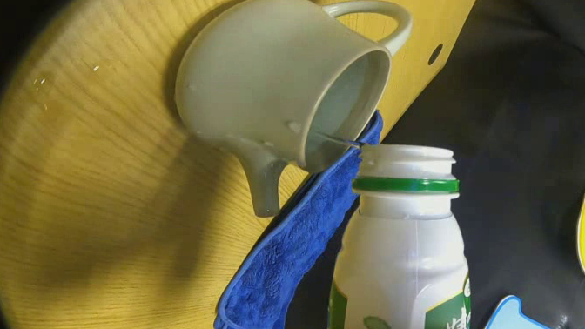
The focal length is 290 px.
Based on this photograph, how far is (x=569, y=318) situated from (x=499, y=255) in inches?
9.46

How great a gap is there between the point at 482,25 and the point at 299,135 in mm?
678

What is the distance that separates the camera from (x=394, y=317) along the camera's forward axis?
65 millimetres

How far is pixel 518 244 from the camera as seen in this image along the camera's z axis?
34.7 centimetres

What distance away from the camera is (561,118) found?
396 mm

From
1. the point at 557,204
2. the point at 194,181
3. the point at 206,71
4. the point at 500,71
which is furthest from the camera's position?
the point at 500,71

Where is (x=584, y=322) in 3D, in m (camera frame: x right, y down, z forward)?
(0.545, 0.341, 0.217)

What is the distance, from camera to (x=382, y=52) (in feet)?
0.312

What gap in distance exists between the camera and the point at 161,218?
15.5 centimetres

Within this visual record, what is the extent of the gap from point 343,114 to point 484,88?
0.559 meters

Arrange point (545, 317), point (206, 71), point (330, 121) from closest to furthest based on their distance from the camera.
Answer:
point (206, 71)
point (330, 121)
point (545, 317)

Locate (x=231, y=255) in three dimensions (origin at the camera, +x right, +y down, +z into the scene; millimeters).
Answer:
(-64, 94, 253)

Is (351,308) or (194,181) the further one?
(194,181)

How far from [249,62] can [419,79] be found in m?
0.471

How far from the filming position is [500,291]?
32.0cm

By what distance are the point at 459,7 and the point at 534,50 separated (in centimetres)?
23.5

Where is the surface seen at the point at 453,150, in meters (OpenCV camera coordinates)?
(0.305, -0.041, 0.472)

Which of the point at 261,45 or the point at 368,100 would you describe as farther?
the point at 368,100

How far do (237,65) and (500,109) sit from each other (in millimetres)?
606

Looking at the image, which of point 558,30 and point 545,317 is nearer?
point 545,317

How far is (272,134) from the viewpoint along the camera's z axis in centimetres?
9.7

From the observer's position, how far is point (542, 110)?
0.419 metres

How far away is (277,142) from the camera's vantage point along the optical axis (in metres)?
0.098
